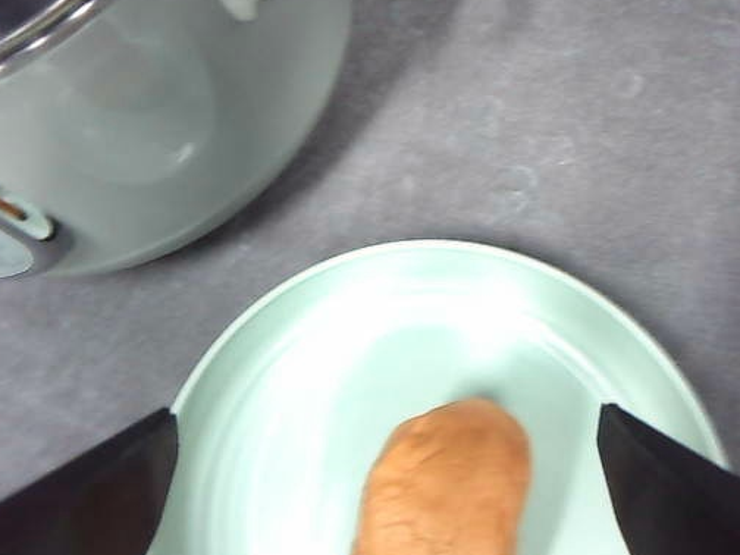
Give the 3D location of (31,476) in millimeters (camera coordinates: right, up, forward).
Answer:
(-143, -84, 287)

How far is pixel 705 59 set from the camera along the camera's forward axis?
0.931 ft

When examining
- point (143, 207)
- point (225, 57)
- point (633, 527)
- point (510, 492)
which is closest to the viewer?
point (633, 527)

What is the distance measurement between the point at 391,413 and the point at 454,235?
79 mm

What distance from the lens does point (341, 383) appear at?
0.871ft

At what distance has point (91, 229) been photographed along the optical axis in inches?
9.64

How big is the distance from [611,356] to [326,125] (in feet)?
0.54

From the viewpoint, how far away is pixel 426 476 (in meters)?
0.20

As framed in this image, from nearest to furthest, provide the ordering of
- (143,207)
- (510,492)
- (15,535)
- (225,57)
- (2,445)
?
(15,535) < (510,492) < (225,57) < (143,207) < (2,445)

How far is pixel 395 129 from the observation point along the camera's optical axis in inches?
11.99

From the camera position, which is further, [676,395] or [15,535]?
[676,395]

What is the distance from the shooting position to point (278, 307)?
0.26 metres

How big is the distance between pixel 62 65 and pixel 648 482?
0.18 m

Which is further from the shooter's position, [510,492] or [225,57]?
[225,57]

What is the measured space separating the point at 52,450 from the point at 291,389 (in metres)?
0.11

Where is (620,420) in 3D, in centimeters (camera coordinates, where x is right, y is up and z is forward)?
(4.5, -2.5, 11.8)

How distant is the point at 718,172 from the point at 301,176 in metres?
0.18

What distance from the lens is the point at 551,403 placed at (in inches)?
9.71

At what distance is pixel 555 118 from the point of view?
0.29m

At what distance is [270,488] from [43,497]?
0.17 meters

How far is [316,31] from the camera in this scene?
25.4 centimetres

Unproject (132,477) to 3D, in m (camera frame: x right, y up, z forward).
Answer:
(-0.037, -0.031, 0.106)

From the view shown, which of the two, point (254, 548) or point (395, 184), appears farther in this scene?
point (395, 184)
